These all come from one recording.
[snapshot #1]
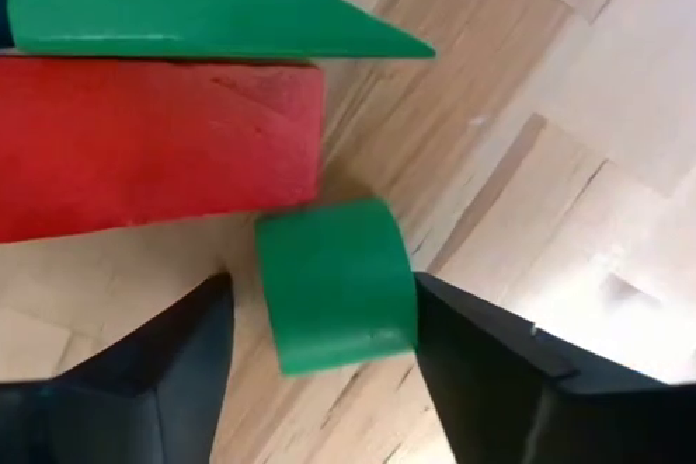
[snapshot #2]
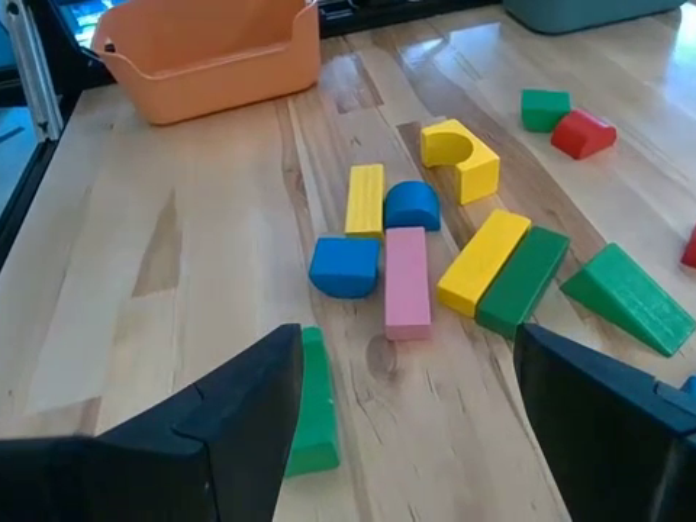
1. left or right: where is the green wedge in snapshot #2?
right
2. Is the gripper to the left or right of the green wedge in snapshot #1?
right
